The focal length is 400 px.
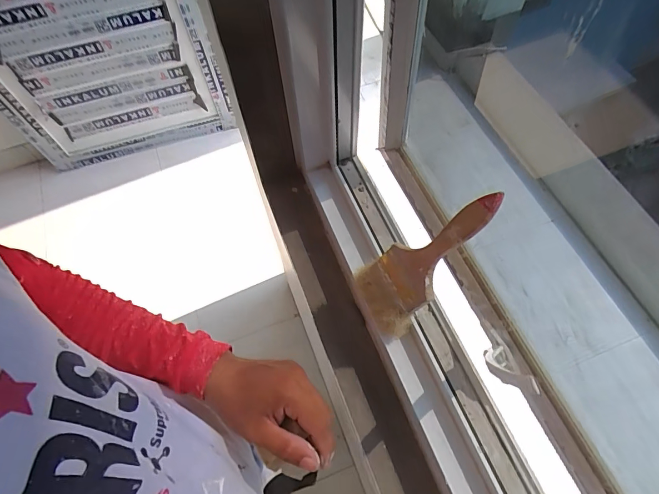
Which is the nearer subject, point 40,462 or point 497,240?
point 40,462

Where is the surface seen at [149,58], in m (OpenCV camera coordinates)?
(-0.674, -0.710, 1.503)

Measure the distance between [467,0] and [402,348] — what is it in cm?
182.7

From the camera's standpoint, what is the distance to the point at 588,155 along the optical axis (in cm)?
155.2

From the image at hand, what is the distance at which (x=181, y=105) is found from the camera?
5.642ft

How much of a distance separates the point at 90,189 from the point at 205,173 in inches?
21.75

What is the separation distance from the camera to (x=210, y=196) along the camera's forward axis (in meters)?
1.900

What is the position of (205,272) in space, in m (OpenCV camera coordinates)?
(-0.632, 0.129, 2.039)

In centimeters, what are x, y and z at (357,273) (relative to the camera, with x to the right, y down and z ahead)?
(3.1, 3.0, 45.6)

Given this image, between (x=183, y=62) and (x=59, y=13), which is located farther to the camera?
(x=183, y=62)

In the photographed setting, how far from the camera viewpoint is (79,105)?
5.136 feet

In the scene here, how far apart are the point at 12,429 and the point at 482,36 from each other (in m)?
2.400

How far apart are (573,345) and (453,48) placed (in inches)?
62.39

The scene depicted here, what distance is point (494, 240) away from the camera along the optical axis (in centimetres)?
168.6

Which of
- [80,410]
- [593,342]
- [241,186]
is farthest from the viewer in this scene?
[241,186]

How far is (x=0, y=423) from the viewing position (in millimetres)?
183

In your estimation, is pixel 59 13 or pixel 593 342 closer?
pixel 59 13

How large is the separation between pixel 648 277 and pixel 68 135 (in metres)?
2.465

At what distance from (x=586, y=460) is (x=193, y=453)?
33.1 centimetres

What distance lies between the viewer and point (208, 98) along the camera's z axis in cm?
173.8

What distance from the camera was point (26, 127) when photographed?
158.6 centimetres

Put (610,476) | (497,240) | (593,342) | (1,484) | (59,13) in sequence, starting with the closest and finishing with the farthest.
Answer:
(1,484), (610,476), (59,13), (593,342), (497,240)

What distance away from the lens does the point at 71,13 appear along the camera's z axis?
1.300 meters
